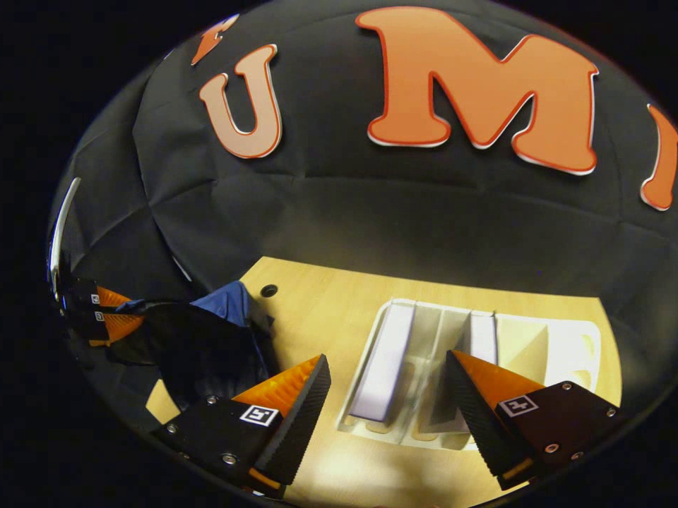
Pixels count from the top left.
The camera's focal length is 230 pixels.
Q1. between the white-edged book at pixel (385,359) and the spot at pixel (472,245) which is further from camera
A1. The spot at pixel (472,245).

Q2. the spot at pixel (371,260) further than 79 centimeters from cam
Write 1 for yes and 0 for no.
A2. 0

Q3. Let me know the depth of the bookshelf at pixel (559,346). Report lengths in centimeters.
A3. 17.2 centimeters.

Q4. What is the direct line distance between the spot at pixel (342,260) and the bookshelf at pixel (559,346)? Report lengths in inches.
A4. 21.4 inches.

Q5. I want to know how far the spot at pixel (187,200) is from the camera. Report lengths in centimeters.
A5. 63.2 centimeters.

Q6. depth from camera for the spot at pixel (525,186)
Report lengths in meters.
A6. 0.259 meters.

